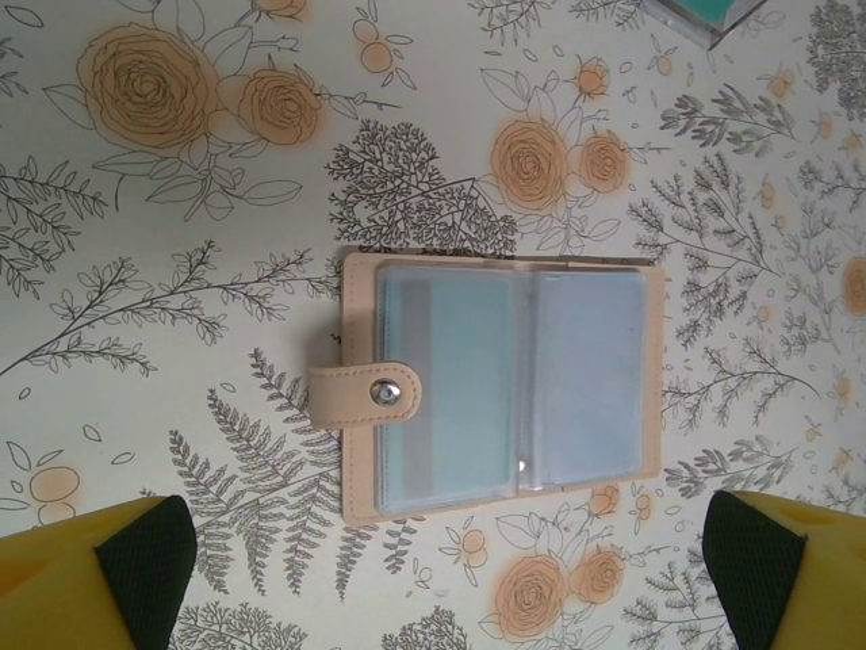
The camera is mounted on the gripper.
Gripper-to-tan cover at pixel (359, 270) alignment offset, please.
Left: 31 mm, up: 5 mm.
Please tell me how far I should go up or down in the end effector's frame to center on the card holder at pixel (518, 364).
Down: 39 mm.
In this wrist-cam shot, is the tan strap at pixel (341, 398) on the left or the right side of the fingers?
Left.
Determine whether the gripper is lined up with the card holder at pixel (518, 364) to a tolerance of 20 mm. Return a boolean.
False
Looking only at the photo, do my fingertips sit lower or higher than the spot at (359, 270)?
Lower.
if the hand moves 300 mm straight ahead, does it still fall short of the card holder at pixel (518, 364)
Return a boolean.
False
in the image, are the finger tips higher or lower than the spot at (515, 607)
Higher.
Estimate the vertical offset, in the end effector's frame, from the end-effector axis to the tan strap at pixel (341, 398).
Down: 28 mm.
